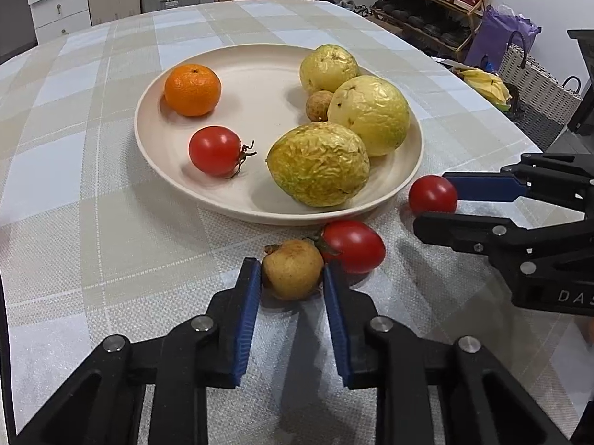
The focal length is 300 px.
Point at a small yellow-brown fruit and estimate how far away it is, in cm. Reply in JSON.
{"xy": [292, 276], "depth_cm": 11.3}
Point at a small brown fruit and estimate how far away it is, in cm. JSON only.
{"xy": [317, 105], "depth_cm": 21.1}
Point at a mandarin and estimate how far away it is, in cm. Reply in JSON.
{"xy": [193, 90], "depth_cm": 19.6}
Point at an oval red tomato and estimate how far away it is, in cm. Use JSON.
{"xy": [355, 246], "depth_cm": 12.6}
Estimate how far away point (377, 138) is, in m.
0.175
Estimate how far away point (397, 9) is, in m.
1.661
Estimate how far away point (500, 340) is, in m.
0.125
